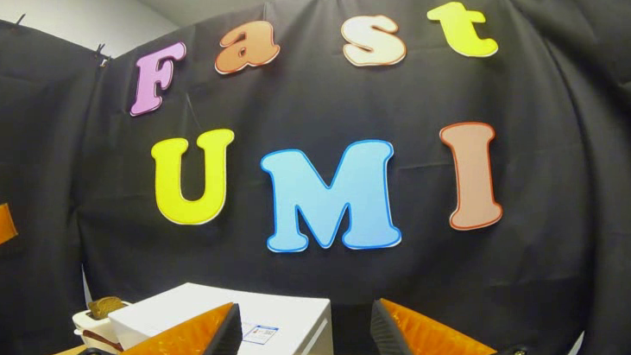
How far away does the microwave located at [261, 352] sit from the point where this was shot?
Answer:
32.2 cm.
Which one is closer to the lens, the surface at [214, 221] or the surface at [536, 161], in this image?
Answer:
The surface at [536, 161].
If I'm looking through this camera, how far away is the surface at [230, 218]?
Answer:
74.2 cm.
Let me know the depth of the surface at [160, 98].
Answer:
85.6 cm.
In the actual world, the microwave located at [261, 352] is how far from the surface at [313, 28]?
Answer:
95.4 cm.
Is the surface at [313, 28] or the surface at [97, 104] the nearer one?
Answer:
The surface at [313, 28].
